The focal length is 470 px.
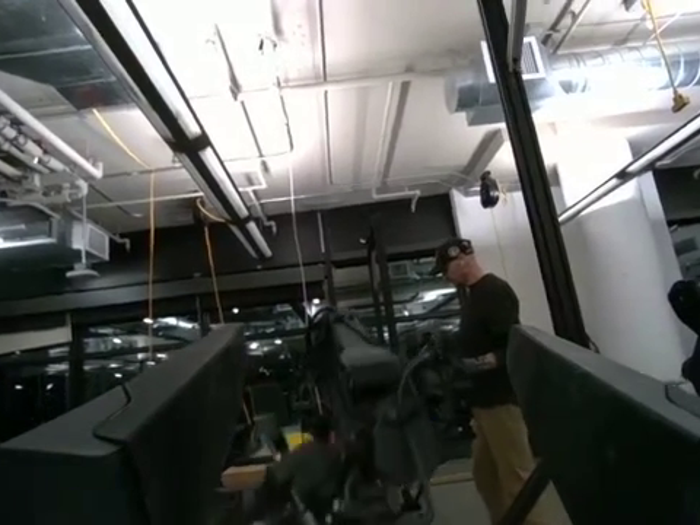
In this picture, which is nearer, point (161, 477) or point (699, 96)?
point (161, 477)

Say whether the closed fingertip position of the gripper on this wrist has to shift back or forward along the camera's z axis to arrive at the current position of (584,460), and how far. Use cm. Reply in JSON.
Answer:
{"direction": "back", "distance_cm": 3.0}

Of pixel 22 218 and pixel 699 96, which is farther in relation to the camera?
pixel 22 218

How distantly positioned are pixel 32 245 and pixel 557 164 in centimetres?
477.7

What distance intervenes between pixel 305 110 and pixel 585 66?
1738 millimetres

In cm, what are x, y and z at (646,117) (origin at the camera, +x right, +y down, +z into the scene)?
(222.4, -108.7, 357.2)

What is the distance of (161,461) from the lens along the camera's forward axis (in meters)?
0.065

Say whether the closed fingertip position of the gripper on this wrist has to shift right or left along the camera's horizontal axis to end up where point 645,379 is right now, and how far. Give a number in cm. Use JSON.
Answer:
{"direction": "right", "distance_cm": 4.0}

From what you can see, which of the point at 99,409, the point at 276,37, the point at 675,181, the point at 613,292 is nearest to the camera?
the point at 99,409

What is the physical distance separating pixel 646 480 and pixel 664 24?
354.1cm

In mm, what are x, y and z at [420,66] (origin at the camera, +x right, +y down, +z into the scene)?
(440, -1224, 2966)

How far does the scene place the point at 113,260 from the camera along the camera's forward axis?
15.966 feet

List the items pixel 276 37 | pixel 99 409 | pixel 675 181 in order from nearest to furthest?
pixel 99 409 → pixel 276 37 → pixel 675 181

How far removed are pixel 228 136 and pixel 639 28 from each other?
8.863 ft

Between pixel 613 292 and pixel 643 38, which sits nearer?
pixel 643 38

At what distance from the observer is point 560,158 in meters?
3.824

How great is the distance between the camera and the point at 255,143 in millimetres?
3591

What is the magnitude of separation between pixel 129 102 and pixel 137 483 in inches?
104.37

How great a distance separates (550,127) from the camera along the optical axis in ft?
11.930

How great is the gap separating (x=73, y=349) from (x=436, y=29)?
172.19 inches

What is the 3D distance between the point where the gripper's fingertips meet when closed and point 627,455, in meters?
0.053

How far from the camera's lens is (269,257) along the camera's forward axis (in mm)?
4658

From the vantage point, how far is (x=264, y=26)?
98.93 inches

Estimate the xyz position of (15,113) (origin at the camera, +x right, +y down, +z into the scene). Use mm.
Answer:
(-2082, -929, 2874)

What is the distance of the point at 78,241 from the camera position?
435.0 cm

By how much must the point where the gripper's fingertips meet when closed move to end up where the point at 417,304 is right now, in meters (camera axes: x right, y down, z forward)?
(0.664, 0.395, 4.613)

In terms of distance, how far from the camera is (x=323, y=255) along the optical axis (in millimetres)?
4835
